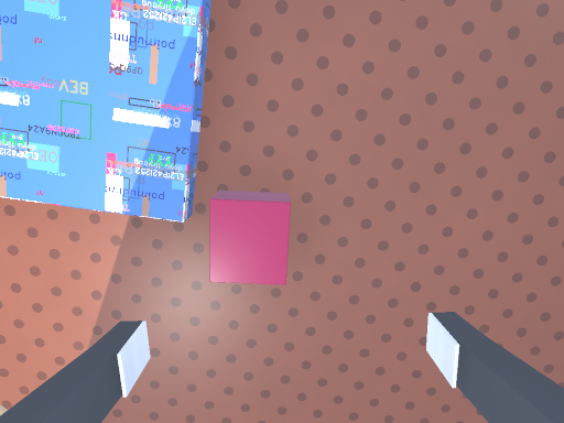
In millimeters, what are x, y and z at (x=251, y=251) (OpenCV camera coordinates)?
(-19, 25, 209)

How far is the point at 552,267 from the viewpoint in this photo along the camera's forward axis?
0.248 metres

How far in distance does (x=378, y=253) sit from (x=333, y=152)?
0.080m

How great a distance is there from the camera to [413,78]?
21.8 cm

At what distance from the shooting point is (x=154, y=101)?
199 mm

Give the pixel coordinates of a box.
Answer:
(102, 104)

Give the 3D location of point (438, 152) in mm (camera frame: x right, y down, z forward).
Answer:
(106, -40, 229)

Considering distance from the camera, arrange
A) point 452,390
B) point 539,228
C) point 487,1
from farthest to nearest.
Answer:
point 452,390
point 539,228
point 487,1

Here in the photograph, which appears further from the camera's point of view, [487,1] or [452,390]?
[452,390]

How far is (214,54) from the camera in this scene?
215mm

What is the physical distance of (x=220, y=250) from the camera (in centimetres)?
20.8

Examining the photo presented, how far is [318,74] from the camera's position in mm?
217

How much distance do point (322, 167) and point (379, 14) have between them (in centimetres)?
10.0

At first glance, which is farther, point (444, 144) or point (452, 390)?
point (452, 390)

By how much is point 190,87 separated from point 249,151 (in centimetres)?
5.4

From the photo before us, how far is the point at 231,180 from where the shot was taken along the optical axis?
0.762ft

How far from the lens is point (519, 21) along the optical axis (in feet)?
0.693

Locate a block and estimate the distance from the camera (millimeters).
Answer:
(249, 237), 207 millimeters
